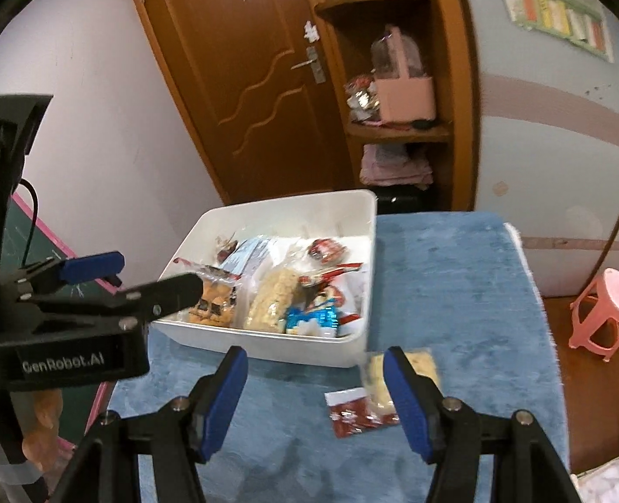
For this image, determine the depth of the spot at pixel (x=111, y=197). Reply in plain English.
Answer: About 87.0 cm.
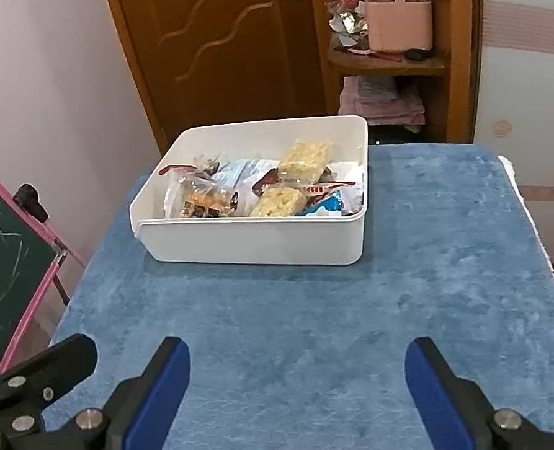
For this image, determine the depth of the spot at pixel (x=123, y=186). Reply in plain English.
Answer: About 153.0 cm.
